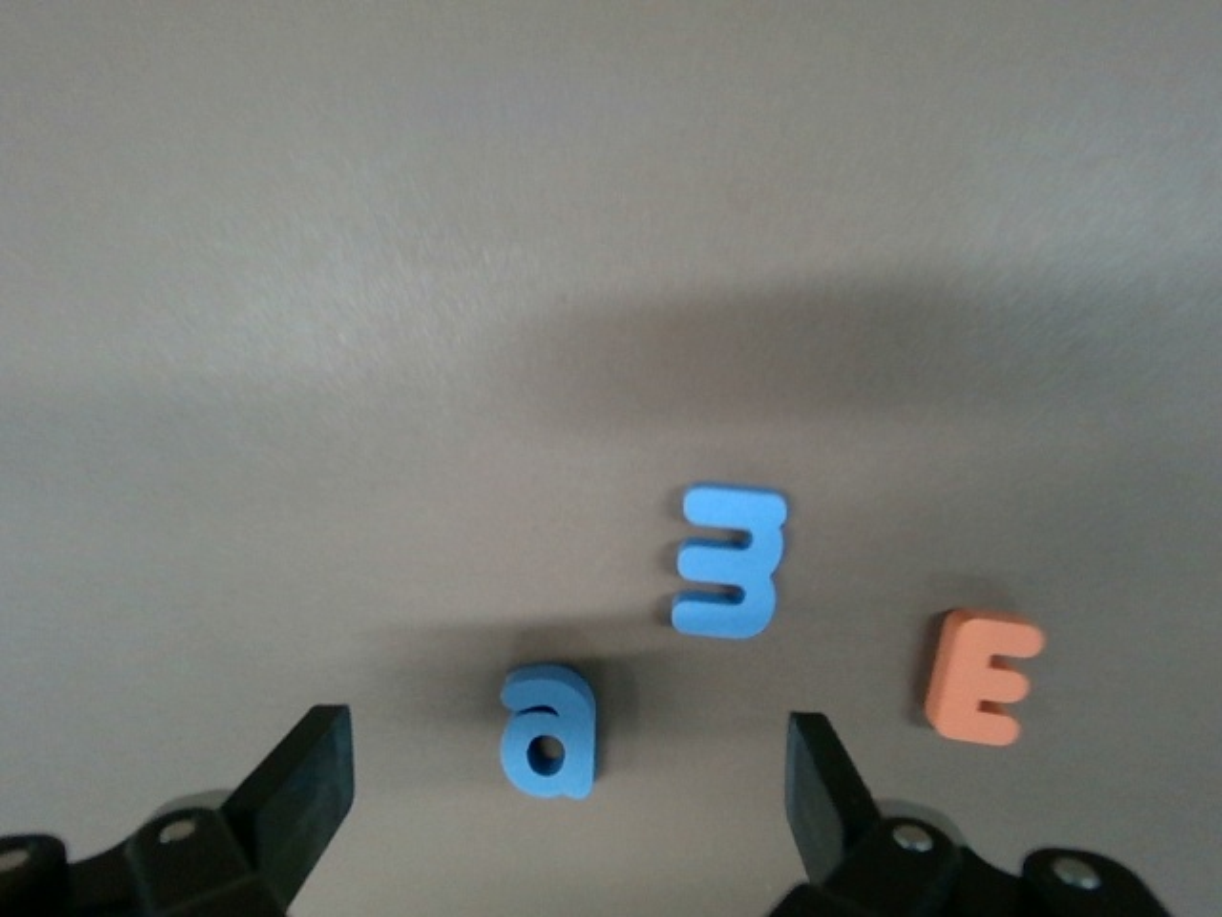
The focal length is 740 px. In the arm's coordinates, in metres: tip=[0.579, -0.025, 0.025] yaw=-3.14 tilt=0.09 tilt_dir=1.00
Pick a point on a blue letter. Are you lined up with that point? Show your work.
Blue letter: pixel (548, 698)
Spot straight below the gripper: (579, 703)
Error right in the image ≈ -0.007 m
Error up in the image ≈ 0.001 m
Image right, in the arm's axes = (cos(yaw), sin(yaw)) = (cos(-3.14), sin(-3.14)) = (-1.000, -0.002)
Image up, in the arm's axes = (-sin(yaw), cos(yaw)) = (0.002, -1.000)
Move = error right * image right + error up * image up = -0.007 * (-1.000, -0.002) + 0.001 * (0.002, -1.000) = (0.007, -0.001) m
New position = tip + move = (0.579, -0.025) + (0.007, -0.001) = (0.586, -0.026) m
Length of the move = sqrt(0.007^2 + (-0.001)^2) = 0.007 m
Lined up (within 0.02 m)? 0.007 < 0.02, so yes
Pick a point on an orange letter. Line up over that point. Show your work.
Orange letter: pixel (974, 682)
Spot straight below the gripper: (579, 703)
Error right in the image ≈ 0.098 m
Error up in the image ≈ 0.004 m
Image right, in the arm's axes = (cos(yaw), sin(yaw)) = (cos(-3.14), sin(-3.14)) = (-1.000, -0.002)
Image up, in the arm's axes = (-sin(yaw), cos(yaw)) = (0.002, -1.000)
Move = error right * image right + error up * image up = 0.098 * (-1.000, -0.002) + 0.004 * (0.002, -1.000) = (-0.098, -0.004) m
New position = tip + move = (0.579, -0.025) + (-0.098, -0.004) = (0.481, -0.029) m
Length of the move = sqrt((-0.098)^2 + (-0.004)^2) = 0.098 m
Lined up before the move (within 0.02 m)? 0.098 >= 0.02, so no
